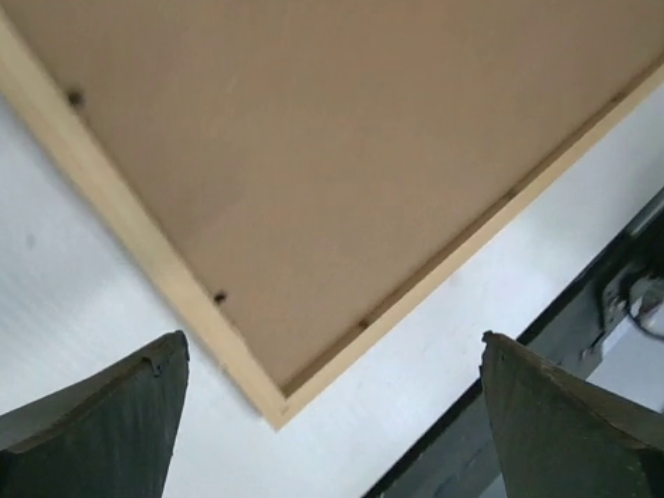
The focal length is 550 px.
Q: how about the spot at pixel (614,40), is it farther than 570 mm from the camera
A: no
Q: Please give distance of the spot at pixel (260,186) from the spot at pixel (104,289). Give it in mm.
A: 80 mm
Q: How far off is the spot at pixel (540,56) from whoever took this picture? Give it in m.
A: 0.335 m
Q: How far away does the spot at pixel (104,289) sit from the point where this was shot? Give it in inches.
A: 9.0 in
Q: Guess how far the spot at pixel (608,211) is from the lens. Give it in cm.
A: 46.8 cm
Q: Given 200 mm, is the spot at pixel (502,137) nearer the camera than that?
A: no
